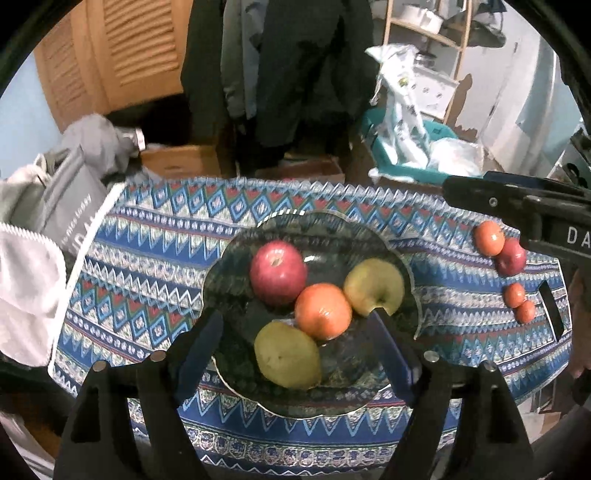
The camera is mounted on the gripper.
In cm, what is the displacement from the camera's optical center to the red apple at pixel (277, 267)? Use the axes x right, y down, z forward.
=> (-1.7, 1.9, 24.2)
